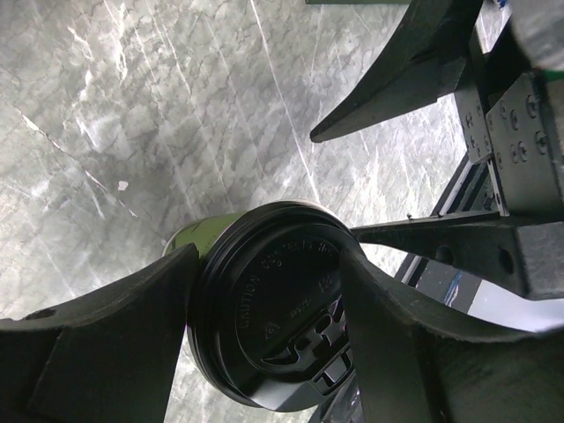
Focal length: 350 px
Please compare the point at (315, 166) and the point at (533, 202) and say which is nearer to the camera.
The point at (533, 202).
Could you work out the distance between the point at (279, 39) and the point at (188, 171)?
~0.133 m.
Say whether the point at (188, 171) sits closer to the lens than the point at (279, 39) does.
Yes.
In terms of depth, which comes first from the camera: the point at (197, 149) or the point at (78, 207)?
The point at (78, 207).
Based on this photo, what's the distance between the point at (533, 202) and the point at (78, 207)?
~0.219 m.
If I'm looking through this camera, how far away is the point at (434, 398)?
~0.062 m.
Estimate how far the point at (197, 149) lies from the point at (315, 166) in the physical scene.
~0.107 m.
